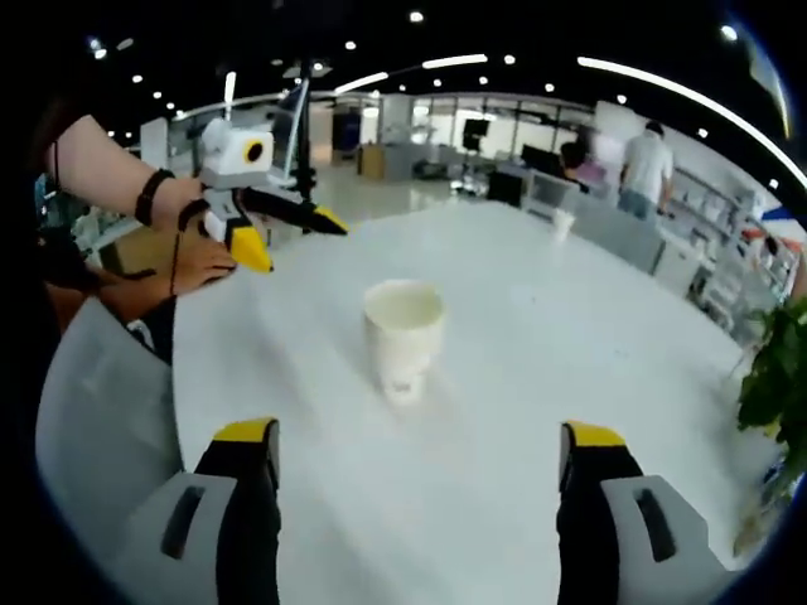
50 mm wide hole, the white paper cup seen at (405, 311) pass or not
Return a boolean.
false
